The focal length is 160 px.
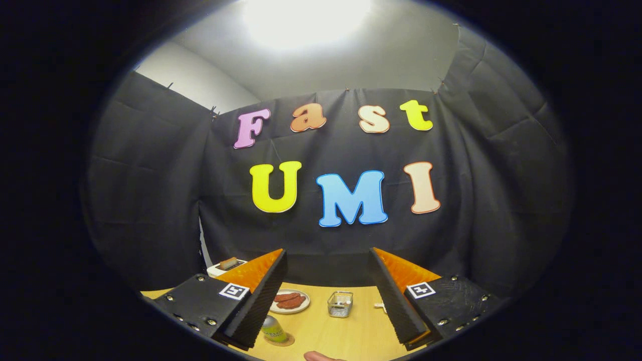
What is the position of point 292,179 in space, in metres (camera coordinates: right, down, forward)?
(-0.163, -0.044, 0.810)

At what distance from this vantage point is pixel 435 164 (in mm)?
684

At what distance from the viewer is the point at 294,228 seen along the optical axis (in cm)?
77.1

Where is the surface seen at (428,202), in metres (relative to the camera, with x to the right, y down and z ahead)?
(0.487, 0.082, 0.661)

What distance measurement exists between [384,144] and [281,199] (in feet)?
2.004

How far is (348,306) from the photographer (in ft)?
1.218

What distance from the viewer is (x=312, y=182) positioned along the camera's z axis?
0.794 metres

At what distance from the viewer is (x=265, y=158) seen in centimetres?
87.6

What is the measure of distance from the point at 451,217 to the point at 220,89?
115.19 inches

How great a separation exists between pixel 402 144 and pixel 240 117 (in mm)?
1120

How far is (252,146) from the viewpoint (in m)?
0.919

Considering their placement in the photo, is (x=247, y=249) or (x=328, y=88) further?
(x=328, y=88)

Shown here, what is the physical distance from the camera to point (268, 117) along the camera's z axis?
951mm

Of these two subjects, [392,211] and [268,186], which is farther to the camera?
[268,186]

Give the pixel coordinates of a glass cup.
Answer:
[340, 304]

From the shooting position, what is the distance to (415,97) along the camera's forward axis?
0.784 meters

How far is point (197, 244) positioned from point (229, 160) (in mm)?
742

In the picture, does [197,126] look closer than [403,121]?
No
